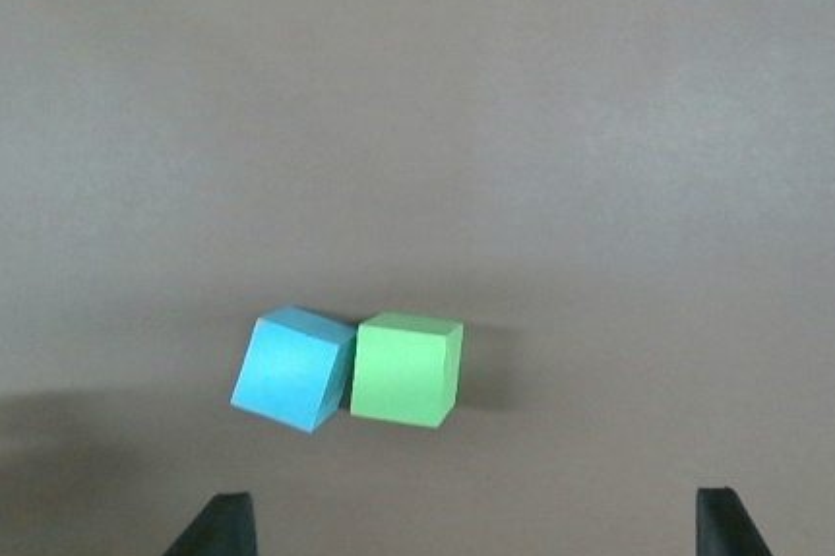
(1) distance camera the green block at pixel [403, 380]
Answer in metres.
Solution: 0.486 meters.
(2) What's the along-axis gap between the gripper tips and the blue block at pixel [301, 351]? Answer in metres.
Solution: 0.324 meters.
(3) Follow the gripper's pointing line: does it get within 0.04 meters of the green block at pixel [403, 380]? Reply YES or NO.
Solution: NO.
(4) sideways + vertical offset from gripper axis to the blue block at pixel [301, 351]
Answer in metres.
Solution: Left: 0.135 meters and down: 0.059 meters.
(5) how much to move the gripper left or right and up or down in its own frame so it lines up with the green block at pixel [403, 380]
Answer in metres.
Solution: Left: 0.066 meters and down: 0.076 meters.
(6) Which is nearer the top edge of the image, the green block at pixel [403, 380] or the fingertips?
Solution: The green block at pixel [403, 380].
